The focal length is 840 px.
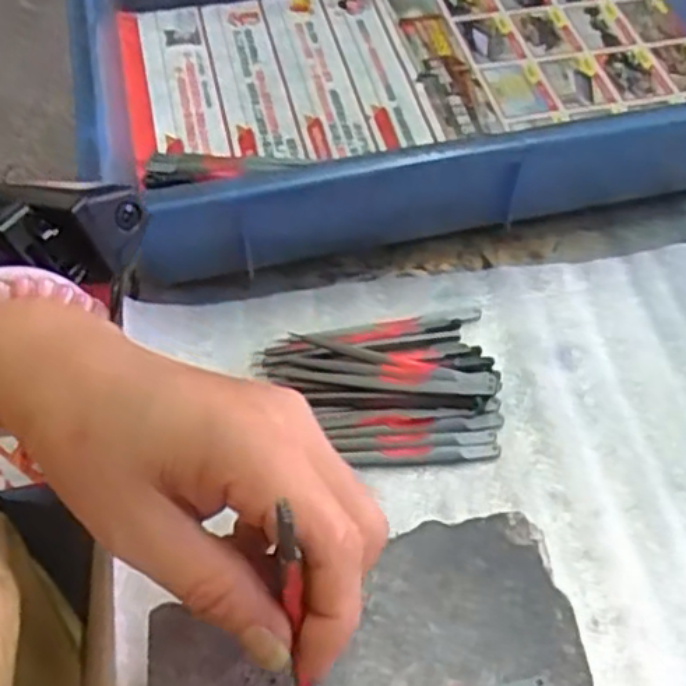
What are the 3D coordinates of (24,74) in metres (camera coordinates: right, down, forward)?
(-0.589, -0.499, 1.612)

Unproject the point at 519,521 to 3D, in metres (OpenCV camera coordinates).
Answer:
(0.069, 0.070, 0.322)

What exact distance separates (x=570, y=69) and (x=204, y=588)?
473 mm

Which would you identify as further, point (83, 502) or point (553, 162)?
point (553, 162)

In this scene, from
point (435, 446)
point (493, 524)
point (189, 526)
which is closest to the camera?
point (189, 526)

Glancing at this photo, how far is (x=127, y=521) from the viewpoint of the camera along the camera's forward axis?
24.7 centimetres

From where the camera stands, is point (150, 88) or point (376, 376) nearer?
point (376, 376)

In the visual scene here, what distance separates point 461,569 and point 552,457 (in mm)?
105

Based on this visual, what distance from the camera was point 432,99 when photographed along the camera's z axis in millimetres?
566

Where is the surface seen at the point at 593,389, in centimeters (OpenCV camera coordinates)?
(12.8, 2.4, 42.0)

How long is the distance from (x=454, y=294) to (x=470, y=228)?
52mm

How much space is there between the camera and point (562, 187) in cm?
46.9

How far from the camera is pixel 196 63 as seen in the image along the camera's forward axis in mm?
592

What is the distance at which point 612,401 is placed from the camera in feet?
1.363

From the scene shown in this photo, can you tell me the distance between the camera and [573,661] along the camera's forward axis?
28.9 cm

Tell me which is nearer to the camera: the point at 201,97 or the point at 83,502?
the point at 83,502

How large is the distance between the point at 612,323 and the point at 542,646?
8.10 inches

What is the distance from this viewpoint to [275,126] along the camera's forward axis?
549mm

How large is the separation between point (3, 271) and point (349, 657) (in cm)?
18.0

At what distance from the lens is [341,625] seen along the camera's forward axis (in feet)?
0.800

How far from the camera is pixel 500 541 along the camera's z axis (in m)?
0.318

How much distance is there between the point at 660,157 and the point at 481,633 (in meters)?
0.300

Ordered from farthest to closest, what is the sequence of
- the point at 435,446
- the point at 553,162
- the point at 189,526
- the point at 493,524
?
the point at 553,162 > the point at 435,446 > the point at 493,524 > the point at 189,526
